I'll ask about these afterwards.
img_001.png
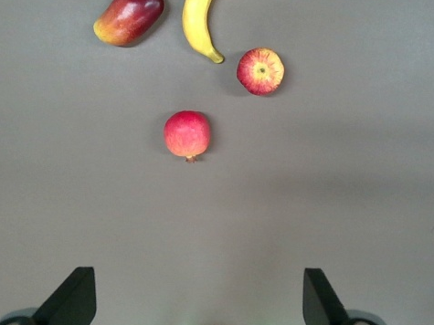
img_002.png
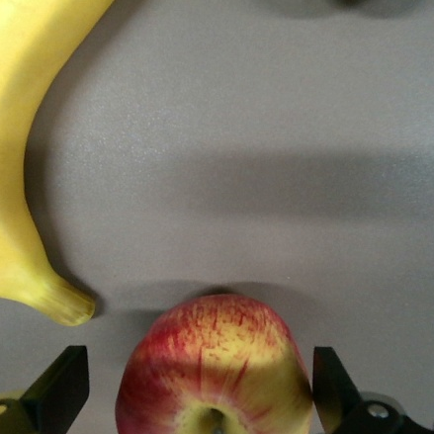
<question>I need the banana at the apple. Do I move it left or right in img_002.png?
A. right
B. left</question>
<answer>A</answer>
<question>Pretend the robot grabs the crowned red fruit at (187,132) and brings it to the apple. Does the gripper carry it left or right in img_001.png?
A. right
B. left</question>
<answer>A</answer>
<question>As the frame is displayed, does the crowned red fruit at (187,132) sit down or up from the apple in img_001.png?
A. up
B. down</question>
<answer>B</answer>
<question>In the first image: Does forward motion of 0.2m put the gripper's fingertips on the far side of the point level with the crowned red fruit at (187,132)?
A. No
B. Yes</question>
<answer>A</answer>
